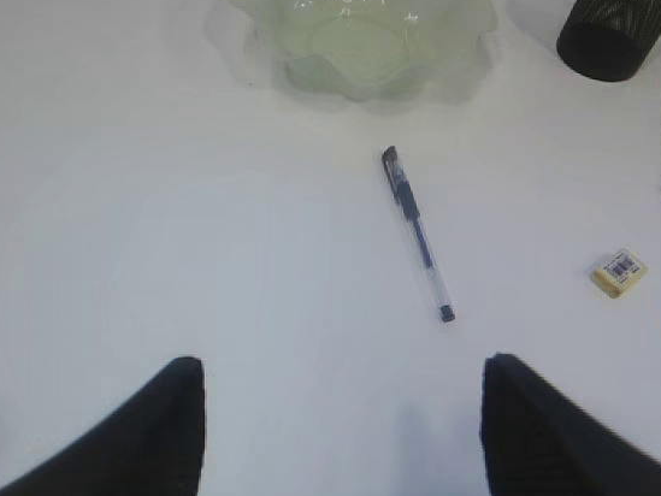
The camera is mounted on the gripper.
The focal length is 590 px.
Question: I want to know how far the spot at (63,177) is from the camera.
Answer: Approximately 16.8 in.

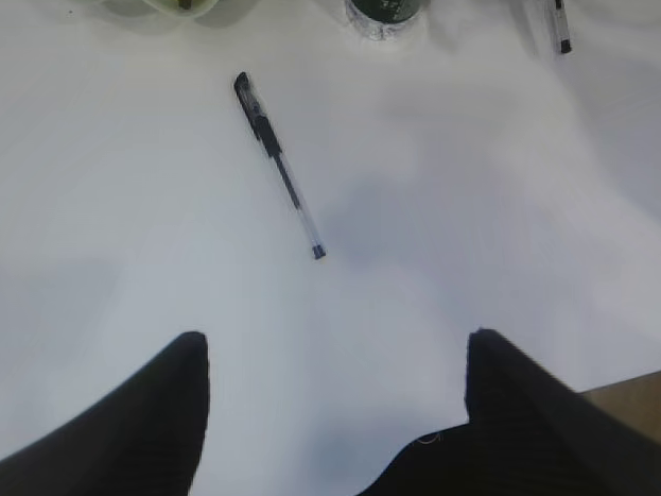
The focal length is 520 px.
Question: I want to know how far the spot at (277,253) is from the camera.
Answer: Approximately 14.6 in.

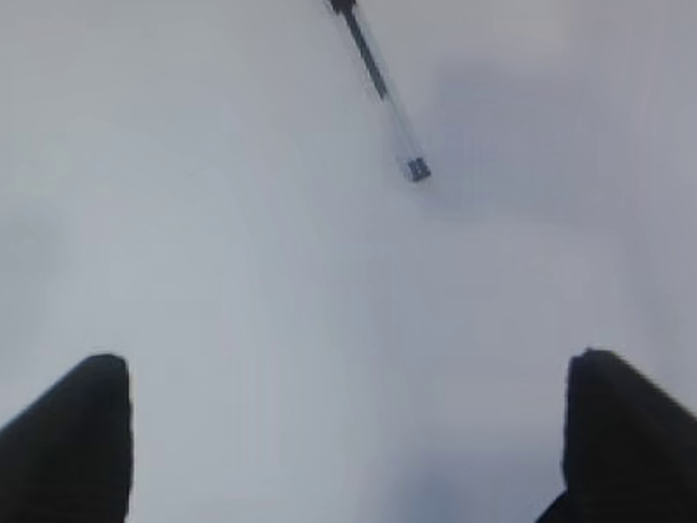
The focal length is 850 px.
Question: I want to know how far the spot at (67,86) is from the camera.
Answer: Approximately 14.2 in.

